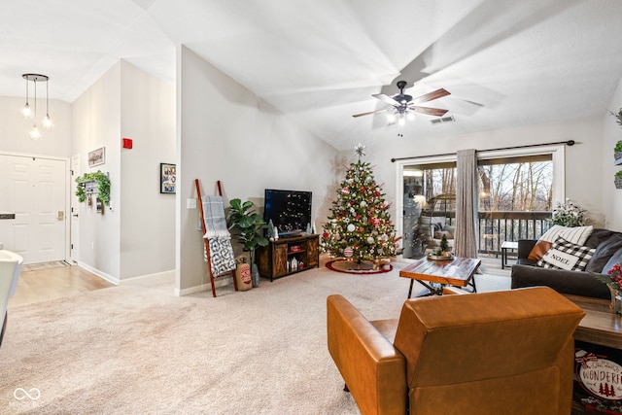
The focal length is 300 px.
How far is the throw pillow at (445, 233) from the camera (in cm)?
574.2
